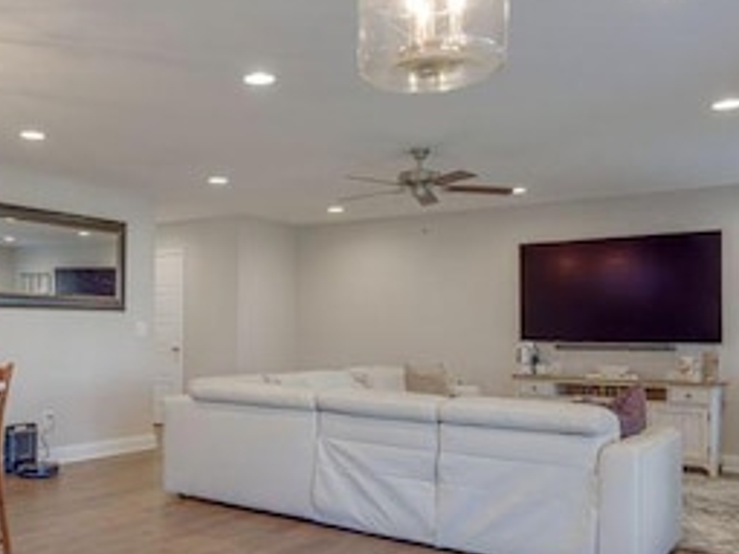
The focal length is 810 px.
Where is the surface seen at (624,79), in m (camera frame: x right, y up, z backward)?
(1.26, 1.00, -4.52)

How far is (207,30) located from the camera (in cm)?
351

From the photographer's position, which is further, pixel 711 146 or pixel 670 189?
pixel 670 189

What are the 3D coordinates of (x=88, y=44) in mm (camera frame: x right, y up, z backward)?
(-1301, 1060, -3607)

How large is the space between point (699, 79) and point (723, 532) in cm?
265

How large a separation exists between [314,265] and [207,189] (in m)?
2.75

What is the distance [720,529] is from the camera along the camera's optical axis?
17.3ft

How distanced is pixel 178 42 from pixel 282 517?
2924 mm

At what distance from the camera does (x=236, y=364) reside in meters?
9.05

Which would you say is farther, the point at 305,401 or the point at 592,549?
the point at 305,401

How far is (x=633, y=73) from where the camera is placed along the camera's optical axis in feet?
14.5

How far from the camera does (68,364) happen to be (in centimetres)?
692

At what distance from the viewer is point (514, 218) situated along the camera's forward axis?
28.7ft

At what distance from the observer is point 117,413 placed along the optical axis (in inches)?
292

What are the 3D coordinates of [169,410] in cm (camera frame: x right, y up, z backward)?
(-140, -92, -539)

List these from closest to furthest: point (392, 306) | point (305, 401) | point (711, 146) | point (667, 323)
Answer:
point (305, 401)
point (711, 146)
point (667, 323)
point (392, 306)

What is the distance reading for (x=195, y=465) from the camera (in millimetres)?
5289

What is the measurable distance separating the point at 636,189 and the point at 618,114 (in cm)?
291

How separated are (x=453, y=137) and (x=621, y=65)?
5.13 ft

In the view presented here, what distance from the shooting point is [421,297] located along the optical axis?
9223 mm

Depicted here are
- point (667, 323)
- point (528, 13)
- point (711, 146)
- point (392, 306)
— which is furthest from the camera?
point (392, 306)

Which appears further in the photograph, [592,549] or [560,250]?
[560,250]

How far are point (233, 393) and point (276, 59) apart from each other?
222 cm
